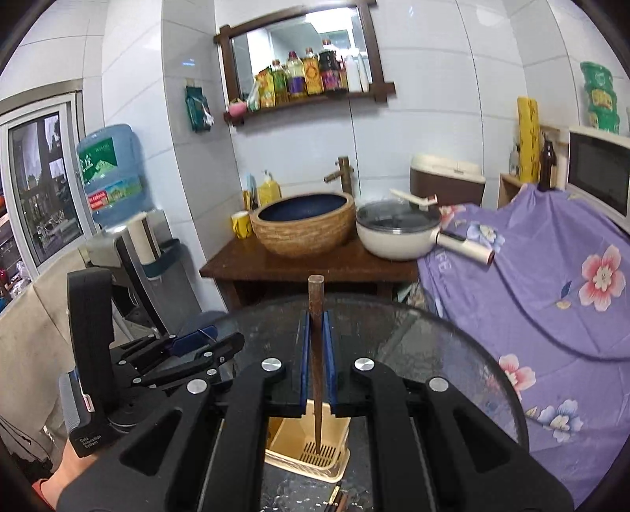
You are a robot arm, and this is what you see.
### Estimate the camera's range to the surface at <189, 410>. Tell me briefly.
Close to 2.0 in.

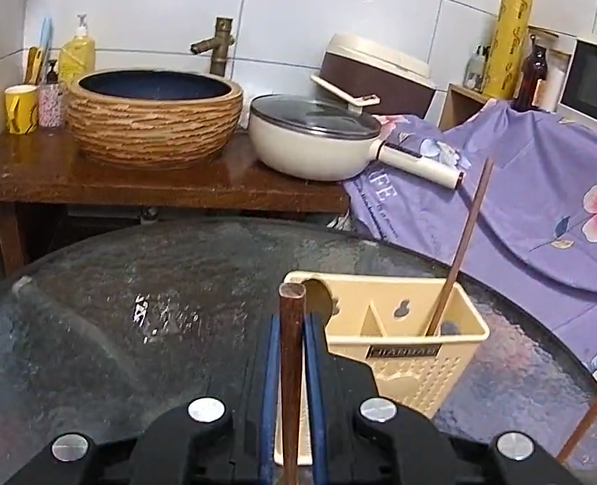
### Estimate the camera's range to the surface at <189, 31>. Tell me briefly.
Close to 41.3 in.

